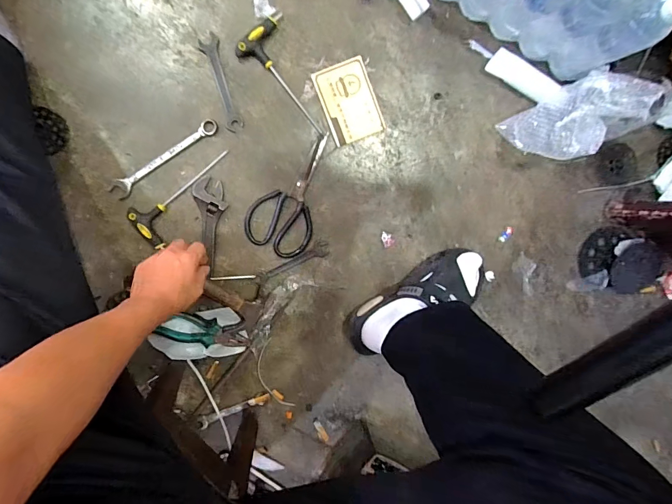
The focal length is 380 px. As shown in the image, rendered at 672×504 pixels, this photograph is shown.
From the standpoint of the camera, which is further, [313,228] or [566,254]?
[566,254]

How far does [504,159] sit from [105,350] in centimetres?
69.6

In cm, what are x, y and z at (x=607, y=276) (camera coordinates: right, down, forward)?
(51.0, 4.7, 75.7)

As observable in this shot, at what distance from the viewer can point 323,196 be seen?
67.9 cm

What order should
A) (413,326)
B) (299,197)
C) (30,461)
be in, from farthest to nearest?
(299,197), (413,326), (30,461)

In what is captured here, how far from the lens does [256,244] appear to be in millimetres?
667

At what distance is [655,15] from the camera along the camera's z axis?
1.660ft

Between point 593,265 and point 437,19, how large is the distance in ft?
1.765

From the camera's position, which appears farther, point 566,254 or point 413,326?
point 566,254

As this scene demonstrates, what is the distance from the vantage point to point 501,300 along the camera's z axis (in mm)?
755

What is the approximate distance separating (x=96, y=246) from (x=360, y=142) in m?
0.500

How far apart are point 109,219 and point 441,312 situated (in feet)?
1.863

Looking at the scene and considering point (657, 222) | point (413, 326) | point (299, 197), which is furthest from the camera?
point (657, 222)

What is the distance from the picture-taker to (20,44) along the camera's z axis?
573 millimetres

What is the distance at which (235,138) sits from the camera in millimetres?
635

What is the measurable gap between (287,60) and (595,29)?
17.88 inches

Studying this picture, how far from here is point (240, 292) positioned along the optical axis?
2.206 feet

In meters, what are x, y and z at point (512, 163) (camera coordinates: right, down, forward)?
(0.321, -0.163, 0.722)

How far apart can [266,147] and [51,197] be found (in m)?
0.333

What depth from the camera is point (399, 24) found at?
25.77 inches

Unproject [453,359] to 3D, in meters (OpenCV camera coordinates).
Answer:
(0.166, 0.154, 0.556)

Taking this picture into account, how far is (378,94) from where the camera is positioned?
0.671 metres
